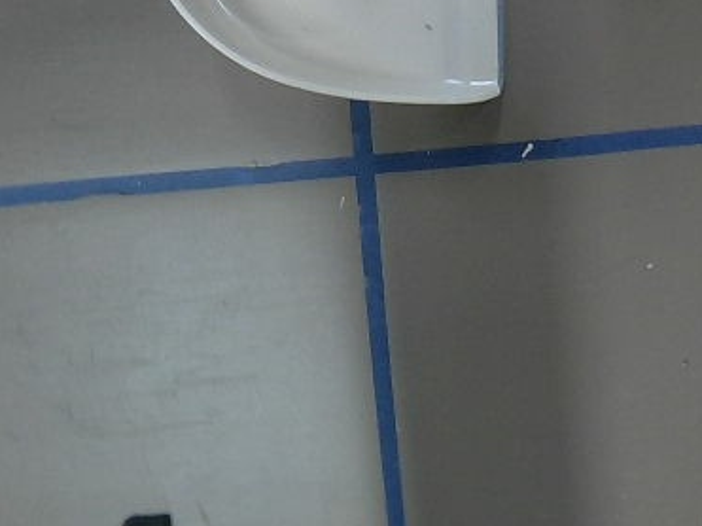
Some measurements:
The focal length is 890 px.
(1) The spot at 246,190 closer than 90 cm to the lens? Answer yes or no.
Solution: Yes
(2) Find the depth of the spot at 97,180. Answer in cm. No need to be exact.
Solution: 45 cm
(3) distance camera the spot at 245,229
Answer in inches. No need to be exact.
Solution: 18 in
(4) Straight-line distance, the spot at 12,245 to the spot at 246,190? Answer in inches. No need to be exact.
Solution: 5 in
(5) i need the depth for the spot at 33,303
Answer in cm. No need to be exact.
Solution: 46 cm
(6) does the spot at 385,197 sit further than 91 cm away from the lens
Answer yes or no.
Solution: No
